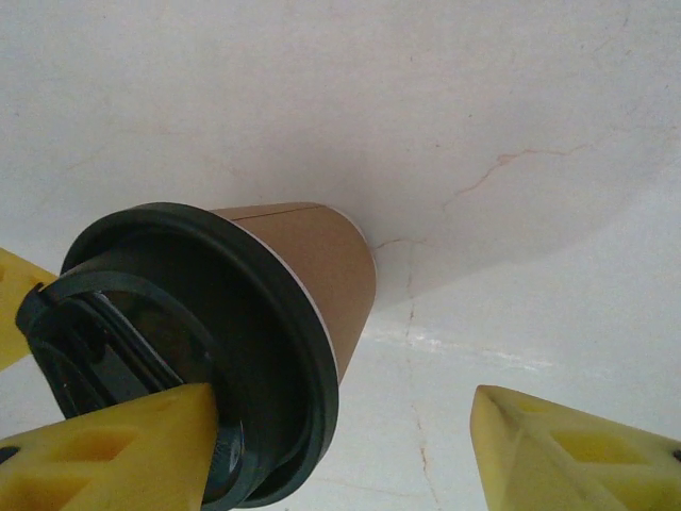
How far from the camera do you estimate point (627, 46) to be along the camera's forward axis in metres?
0.14

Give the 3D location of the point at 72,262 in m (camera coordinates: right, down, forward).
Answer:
(-0.072, 0.002, 0.113)

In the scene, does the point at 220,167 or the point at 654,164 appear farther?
the point at 220,167

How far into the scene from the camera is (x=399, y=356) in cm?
19.5

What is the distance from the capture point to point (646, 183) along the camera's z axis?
0.14m

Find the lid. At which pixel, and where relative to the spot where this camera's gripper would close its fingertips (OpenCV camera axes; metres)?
(192, 341), offset (-0.033, -0.015, -0.005)

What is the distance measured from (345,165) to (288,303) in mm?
101

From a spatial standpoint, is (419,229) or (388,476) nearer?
(419,229)

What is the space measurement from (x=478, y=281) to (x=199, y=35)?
0.540 feet

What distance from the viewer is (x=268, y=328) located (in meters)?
0.09

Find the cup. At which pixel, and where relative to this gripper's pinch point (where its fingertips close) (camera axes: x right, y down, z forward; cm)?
(319, 256), offset (-0.7, -3.3, 3.4)

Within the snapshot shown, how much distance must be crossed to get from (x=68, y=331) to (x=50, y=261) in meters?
0.21

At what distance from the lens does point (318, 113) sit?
178mm

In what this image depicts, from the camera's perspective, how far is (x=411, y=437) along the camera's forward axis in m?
0.20

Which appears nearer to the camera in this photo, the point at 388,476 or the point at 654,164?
the point at 654,164

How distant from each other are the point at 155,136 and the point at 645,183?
213 millimetres

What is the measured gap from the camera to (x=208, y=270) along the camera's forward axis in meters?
0.09

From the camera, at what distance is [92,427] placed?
0.234ft

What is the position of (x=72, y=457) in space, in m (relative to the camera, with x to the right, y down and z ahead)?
(-0.043, 0.033, 0.067)
